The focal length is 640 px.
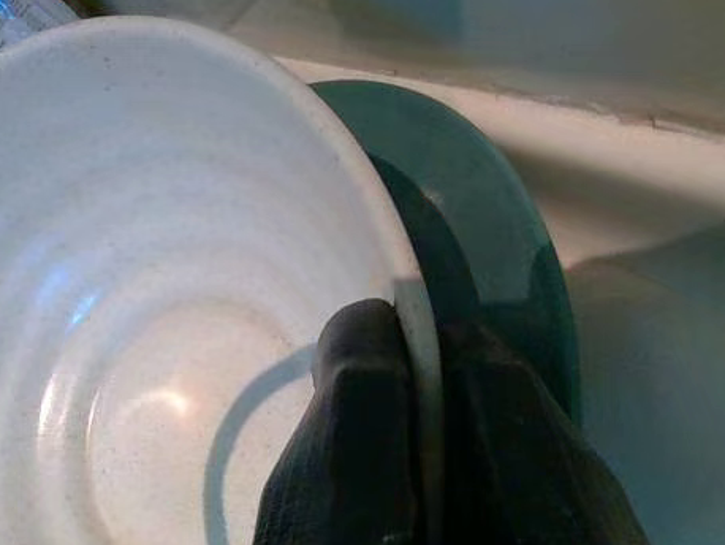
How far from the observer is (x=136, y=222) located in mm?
154

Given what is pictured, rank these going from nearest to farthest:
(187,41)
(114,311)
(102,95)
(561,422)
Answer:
(561,422) → (187,41) → (102,95) → (114,311)

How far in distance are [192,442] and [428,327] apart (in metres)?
0.088

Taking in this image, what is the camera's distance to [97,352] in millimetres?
164

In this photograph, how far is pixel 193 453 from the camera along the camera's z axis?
14.5 centimetres

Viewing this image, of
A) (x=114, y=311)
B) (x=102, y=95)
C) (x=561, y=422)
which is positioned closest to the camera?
(x=561, y=422)

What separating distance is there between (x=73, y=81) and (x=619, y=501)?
125 mm

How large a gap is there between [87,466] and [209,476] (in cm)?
4.0

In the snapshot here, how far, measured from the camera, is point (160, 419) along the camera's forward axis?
153 millimetres

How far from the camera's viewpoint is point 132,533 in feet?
0.489

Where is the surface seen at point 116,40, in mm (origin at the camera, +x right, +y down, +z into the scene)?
(-45, -43, 120)

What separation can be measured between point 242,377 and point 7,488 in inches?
2.79

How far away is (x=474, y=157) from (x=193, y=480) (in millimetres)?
93

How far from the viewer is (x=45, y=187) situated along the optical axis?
15.4 cm

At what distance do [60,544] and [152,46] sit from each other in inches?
4.62

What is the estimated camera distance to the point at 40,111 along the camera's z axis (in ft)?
0.458

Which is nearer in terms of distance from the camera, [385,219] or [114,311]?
[385,219]

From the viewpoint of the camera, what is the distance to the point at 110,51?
0.122 m

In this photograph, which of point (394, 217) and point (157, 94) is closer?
point (394, 217)

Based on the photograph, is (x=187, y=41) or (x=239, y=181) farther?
(x=239, y=181)

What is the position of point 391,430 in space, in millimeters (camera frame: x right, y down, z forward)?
(3, 16, 66)

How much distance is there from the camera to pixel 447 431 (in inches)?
2.91

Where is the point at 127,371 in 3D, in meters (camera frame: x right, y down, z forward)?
(-0.059, 0.025, 0.161)
